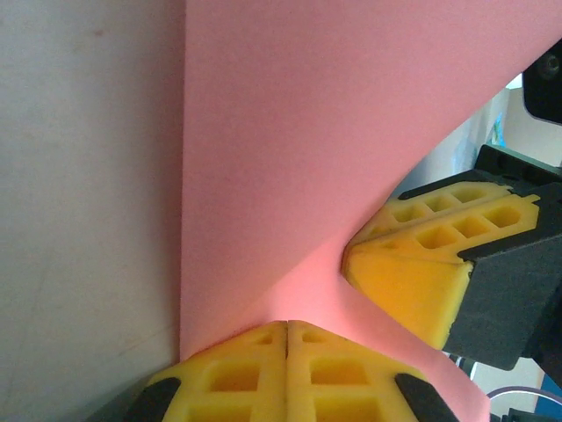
- depth at point column 370, row 293 (inches): 4.7
- camera depth of point column 226, row 76 (inches): 2.5
- depth excess of point column 435, row 242 over point column 291, row 131 (inches): 1.4
- point column 264, row 176 depth (from camera) (inches): 3.1
- camera range to point column 193, row 343 (inches): 2.9
- true distance point column 226, row 76 to point column 291, row 131 (inches): 0.9
